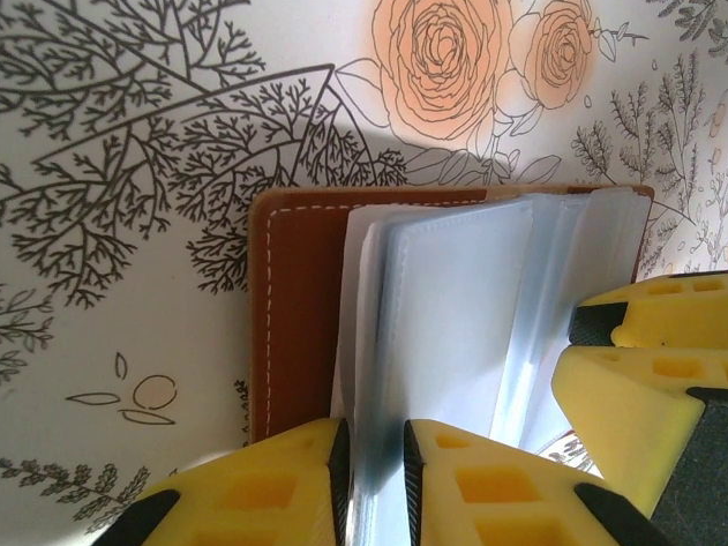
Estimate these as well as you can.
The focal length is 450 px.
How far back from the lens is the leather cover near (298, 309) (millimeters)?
87 millimeters
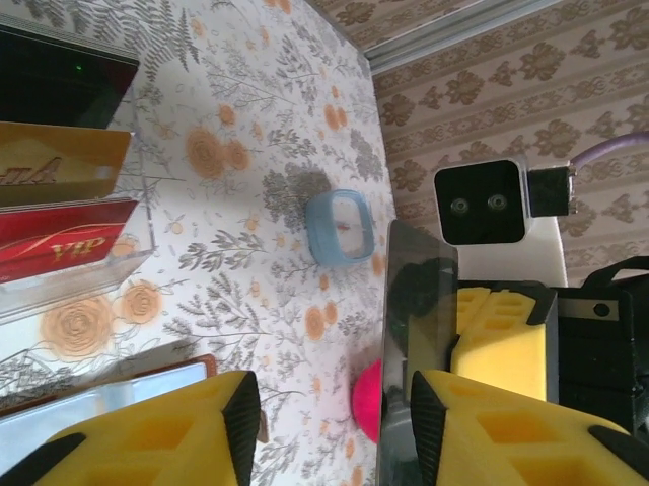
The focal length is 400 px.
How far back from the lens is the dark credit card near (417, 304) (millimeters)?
110 millimeters
